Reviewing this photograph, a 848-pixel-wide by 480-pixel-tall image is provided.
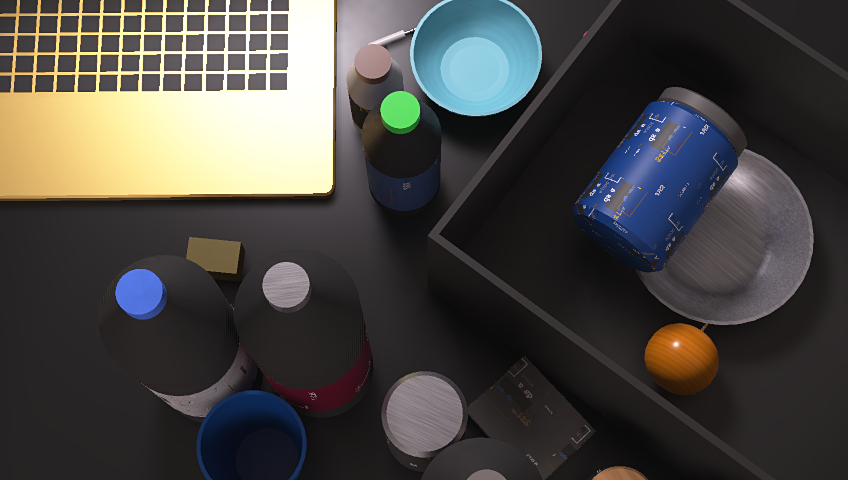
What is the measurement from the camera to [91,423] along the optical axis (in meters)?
1.179

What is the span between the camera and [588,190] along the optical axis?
3.692 ft

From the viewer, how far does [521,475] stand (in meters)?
0.910

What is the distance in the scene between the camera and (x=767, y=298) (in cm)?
117.9

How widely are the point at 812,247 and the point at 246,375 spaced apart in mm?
485

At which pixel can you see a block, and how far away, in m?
(218, 257), 1.184 m

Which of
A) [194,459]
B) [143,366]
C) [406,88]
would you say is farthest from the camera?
[406,88]

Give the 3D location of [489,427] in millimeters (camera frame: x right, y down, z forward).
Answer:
(54, 154, 1147)

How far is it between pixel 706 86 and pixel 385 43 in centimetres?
29.0

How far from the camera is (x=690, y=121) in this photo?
1.109 m

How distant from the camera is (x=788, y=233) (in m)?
1.198

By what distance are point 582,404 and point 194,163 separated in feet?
1.303

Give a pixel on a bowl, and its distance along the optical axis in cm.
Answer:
(476,56), 125.8 cm

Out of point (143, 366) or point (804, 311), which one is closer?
point (143, 366)

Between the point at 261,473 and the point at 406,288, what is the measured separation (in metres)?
0.200

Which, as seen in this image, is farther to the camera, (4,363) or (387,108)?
(4,363)

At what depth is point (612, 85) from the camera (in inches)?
49.29

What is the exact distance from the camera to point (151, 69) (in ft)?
4.089

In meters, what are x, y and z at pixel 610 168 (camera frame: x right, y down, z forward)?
(0.150, -0.058, 1.121)
